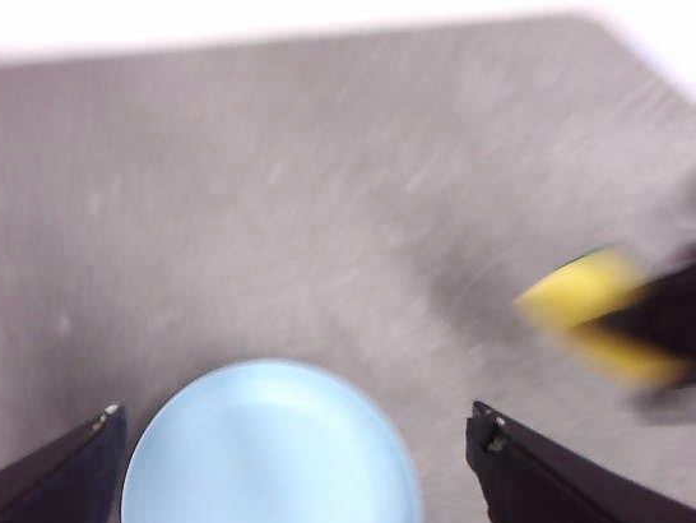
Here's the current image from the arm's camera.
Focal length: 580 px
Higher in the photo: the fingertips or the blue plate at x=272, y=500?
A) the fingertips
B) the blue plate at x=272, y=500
A

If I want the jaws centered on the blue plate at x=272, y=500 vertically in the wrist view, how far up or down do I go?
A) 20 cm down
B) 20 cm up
A

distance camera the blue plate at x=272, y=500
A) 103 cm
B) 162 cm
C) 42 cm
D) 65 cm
C

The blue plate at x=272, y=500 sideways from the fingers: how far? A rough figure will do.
2 cm left

